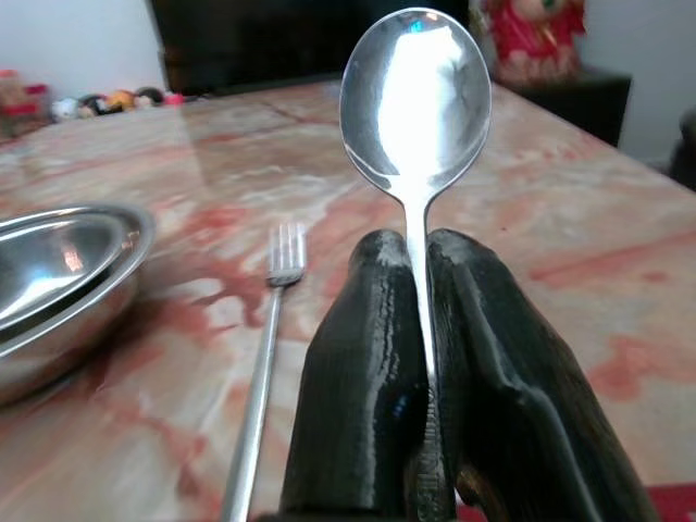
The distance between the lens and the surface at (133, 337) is 246mm.
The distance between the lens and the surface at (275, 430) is 183mm.
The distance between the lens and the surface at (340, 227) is 339mm.
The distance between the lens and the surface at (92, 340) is 223mm.
